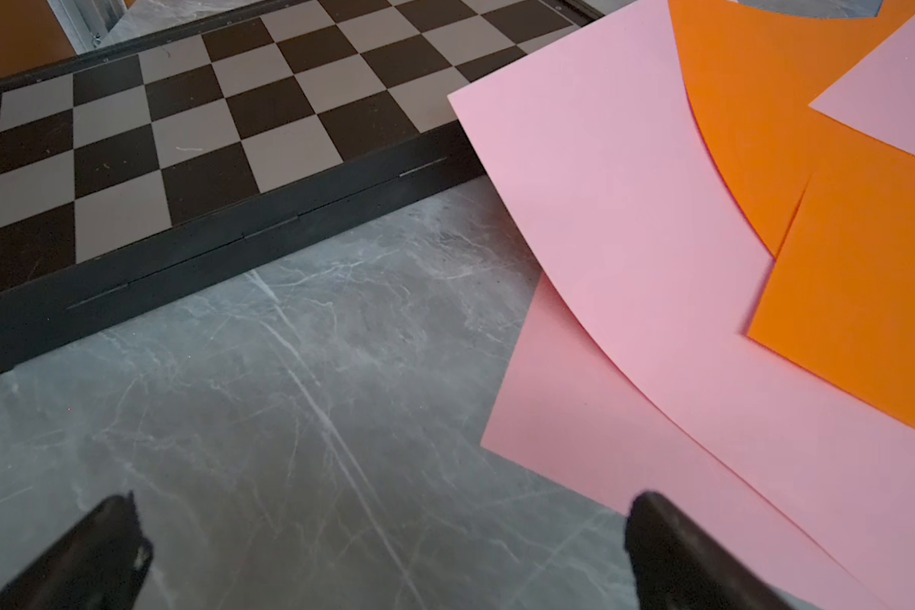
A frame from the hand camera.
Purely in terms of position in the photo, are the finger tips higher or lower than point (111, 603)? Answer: Higher
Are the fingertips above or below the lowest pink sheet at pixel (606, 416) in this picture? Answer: Below
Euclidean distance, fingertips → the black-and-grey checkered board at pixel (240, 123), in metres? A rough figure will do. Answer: 0.18 m
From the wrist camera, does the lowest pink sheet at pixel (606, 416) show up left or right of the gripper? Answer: Right
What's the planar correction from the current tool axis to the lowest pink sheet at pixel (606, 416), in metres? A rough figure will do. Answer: Right by 0.07 m and down by 0.04 m
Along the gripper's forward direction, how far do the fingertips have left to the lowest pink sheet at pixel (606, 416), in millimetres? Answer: 64 mm
